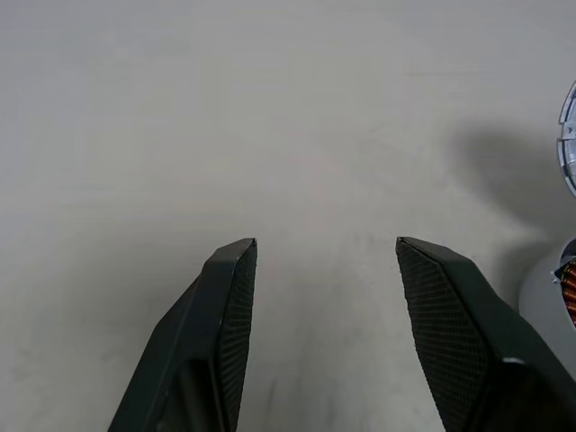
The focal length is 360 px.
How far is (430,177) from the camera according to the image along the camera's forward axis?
196 millimetres

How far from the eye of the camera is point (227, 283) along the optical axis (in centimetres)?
7.1

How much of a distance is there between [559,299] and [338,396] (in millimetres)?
91

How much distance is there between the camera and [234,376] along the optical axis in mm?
70

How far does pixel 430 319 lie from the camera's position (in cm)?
7.9

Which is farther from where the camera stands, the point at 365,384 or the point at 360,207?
the point at 360,207

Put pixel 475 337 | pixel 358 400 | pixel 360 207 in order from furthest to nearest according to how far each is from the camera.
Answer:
pixel 360 207 > pixel 358 400 > pixel 475 337

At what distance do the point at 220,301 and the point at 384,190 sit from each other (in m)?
0.14

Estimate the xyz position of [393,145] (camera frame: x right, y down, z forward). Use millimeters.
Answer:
(63, -43, 209)

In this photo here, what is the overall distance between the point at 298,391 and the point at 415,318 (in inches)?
1.96

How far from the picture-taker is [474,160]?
20.8 cm

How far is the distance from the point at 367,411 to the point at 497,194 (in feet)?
0.47

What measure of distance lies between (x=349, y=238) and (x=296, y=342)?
56 millimetres

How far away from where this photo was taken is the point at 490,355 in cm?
5.7

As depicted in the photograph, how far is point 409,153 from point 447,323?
153 millimetres

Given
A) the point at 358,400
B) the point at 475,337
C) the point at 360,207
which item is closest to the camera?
the point at 475,337

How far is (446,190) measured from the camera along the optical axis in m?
0.19

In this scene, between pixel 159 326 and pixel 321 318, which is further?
pixel 321 318

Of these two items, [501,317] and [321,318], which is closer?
[501,317]

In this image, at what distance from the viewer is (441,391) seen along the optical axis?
75 mm

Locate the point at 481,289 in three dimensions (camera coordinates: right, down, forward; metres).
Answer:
(0.037, 0.014, 0.067)

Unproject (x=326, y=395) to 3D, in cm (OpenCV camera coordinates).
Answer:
(1.3, 5.8, 11.5)

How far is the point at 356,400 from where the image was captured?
113mm
